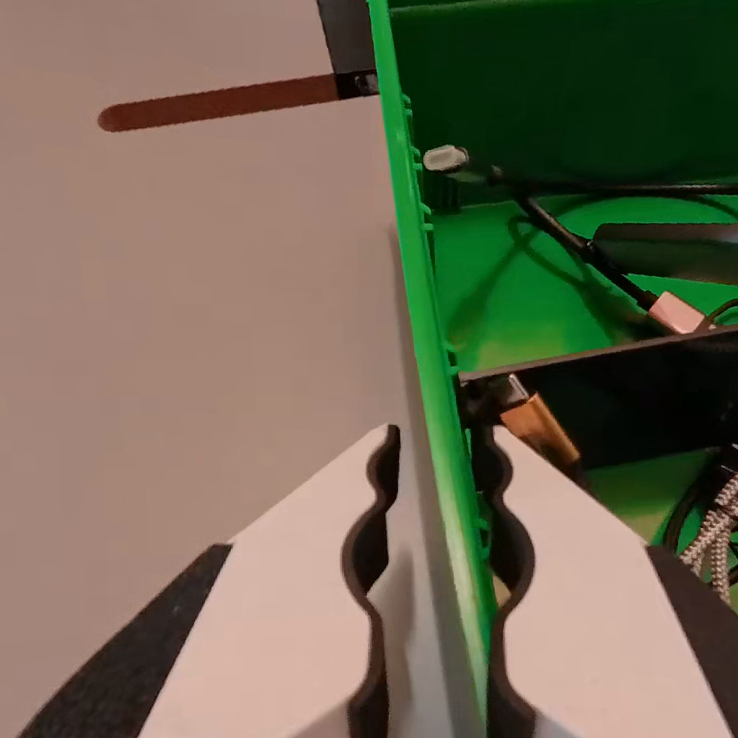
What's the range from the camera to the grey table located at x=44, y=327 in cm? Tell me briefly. 27 cm, roughly.
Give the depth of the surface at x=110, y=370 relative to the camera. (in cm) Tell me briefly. 25 cm from the camera.
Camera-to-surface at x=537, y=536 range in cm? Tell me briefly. 9 cm or so.
